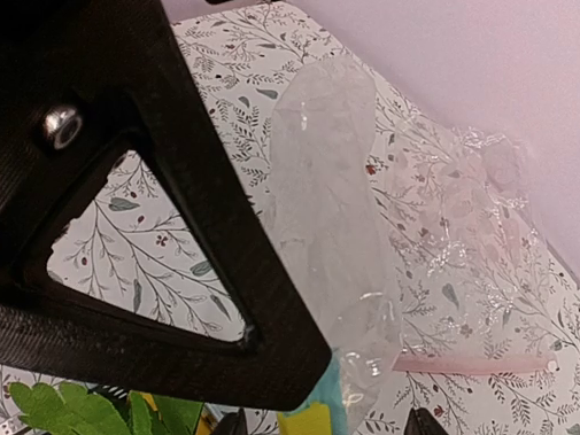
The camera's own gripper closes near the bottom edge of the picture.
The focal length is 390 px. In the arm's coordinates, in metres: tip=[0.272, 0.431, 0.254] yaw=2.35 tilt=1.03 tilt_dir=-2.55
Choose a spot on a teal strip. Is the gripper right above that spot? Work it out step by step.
Teal strip: pixel (331, 393)
Spot straight below the gripper: (326, 427)
Gap right in the image ≈ -0.006 m
Gap up in the image ≈ 0.006 m
Image right, in the arm's axes = (cos(yaw), sin(yaw)) = (cos(2.35), sin(2.35)) = (-0.703, 0.711)
Image up, in the arm's axes = (-sin(yaw), cos(yaw)) = (-0.711, -0.703)
Move = gap right × image right + gap up × image up = -0.006 × (-0.703, 0.711) + 0.006 × (-0.711, -0.703) = (0.000, -0.008) m
Goal = tip + move = (0.272, 0.431) + (0.000, -0.008) = (0.272, 0.423) m
Length of the move = √(0.000² + (-0.008)²) = 0.008 m
Lined up (within 0.02 m)? 0.008 < 0.02, so yes
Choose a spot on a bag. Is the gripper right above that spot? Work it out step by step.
Bag: pixel (457, 218)
Spot straight below the gripper: (326, 427)
Gap right in the image ≈ 0.263 m
Gap up in the image ≈ 0.266 m
Image right, in the arm's axes = (cos(yaw), sin(yaw)) = (cos(2.35), sin(2.35)) = (-0.703, 0.711)
Image up, in the arm's axes = (-sin(yaw), cos(yaw)) = (-0.711, -0.703)
Move = gap right × image right + gap up × image up = 0.263 × (-0.703, 0.711) + 0.266 × (-0.711, -0.703) = (-0.374, 0.000) m
Goal = tip + move = (0.272, 0.431) + (-0.374, 0.000) = (-0.102, 0.431) m
Length of the move = √((-0.374)² + 0.000²) = 0.374 m
Lined up (within 0.02 m)? 0.374 ≥ 0.02, so no
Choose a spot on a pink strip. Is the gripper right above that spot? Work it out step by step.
Pink strip: pixel (474, 363)
Spot straight below the gripper: (326, 427)
Gap right in the image ≈ 0.249 m
Gap up in the image ≈ 0.074 m
Image right, in the arm's axes = (cos(yaw), sin(yaw)) = (cos(2.35), sin(2.35)) = (-0.703, 0.711)
Image up, in the arm's axes = (-sin(yaw), cos(yaw)) = (-0.711, -0.703)
Move = gap right × image right + gap up × image up = 0.249 × (-0.703, 0.711) + 0.074 × (-0.711, -0.703) = (-0.228, 0.125) m
Goal = tip + move = (0.272, 0.431) + (-0.228, 0.125) = (0.044, 0.556) m
Length of the move = √((-0.228)² + 0.125²) = 0.260 m
Lined up (within 0.02 m)? 0.260 ≥ 0.02, so no
